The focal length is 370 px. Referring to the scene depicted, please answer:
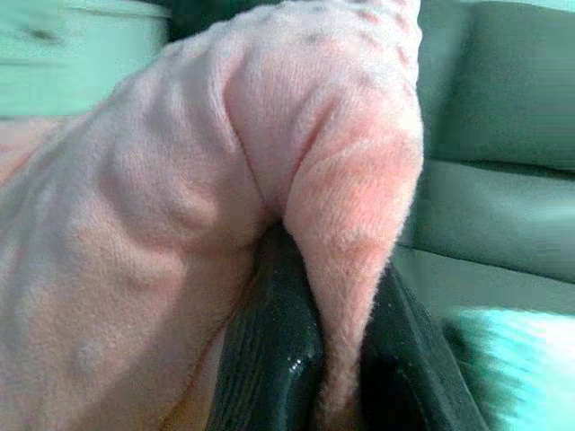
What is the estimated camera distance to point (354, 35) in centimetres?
9.7

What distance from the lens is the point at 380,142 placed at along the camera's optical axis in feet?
0.221

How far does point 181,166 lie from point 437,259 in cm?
96.7

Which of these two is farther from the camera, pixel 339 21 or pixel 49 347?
pixel 339 21

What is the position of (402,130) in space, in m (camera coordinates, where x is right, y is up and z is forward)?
(0.022, 0.017, 0.071)

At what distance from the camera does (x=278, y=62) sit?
0.082 meters

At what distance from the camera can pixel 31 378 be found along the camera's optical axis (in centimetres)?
7.9

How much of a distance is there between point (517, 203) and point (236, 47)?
3.239 ft

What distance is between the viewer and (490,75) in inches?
33.42

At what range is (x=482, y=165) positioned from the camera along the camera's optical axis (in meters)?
0.907

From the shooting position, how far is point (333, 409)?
5.8cm

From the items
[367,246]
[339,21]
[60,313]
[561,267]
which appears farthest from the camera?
[561,267]

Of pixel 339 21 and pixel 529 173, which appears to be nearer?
pixel 339 21

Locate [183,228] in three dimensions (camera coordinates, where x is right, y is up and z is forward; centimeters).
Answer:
(-2.4, -0.3, 8.5)

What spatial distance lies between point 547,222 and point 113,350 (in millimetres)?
1039

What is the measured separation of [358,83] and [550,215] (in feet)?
3.337

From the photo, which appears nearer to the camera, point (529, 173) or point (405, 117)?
point (405, 117)

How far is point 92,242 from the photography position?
0.082 m

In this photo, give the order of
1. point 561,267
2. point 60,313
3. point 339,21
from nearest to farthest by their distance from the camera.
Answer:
point 60,313
point 339,21
point 561,267

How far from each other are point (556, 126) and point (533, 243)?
28.1 cm

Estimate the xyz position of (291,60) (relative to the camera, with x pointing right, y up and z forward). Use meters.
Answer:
(0.001, 0.035, 0.082)

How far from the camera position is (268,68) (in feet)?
0.270
